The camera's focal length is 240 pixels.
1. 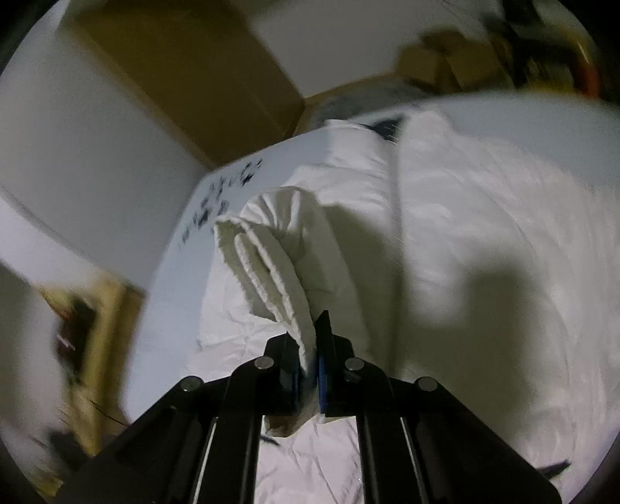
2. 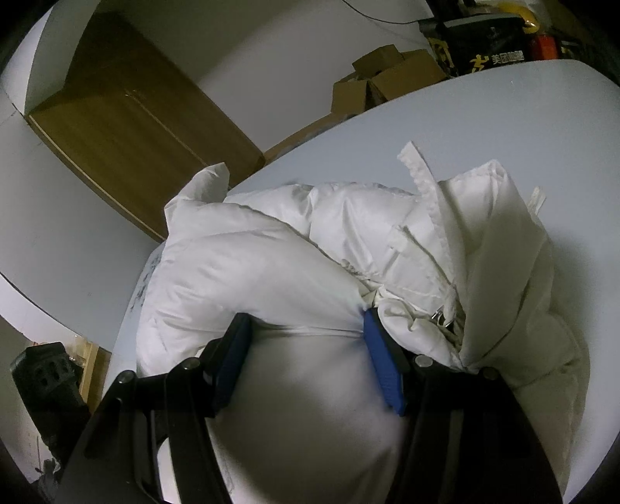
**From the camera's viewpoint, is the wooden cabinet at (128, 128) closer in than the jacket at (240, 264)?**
no

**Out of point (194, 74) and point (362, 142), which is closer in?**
point (362, 142)

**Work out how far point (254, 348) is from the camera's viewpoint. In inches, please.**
4.7

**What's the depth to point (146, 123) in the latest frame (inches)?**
35.4

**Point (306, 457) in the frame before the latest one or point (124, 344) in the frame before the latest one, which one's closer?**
point (306, 457) in the frame before the latest one

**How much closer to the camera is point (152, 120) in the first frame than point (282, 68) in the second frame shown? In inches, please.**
23.7

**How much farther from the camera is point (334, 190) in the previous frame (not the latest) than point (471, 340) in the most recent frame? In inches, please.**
9.9

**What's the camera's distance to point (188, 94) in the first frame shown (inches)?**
28.9

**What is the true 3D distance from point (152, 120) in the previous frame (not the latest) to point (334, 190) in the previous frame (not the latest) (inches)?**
29.8

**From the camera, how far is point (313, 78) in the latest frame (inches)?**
49.5

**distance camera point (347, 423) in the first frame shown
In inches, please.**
7.0

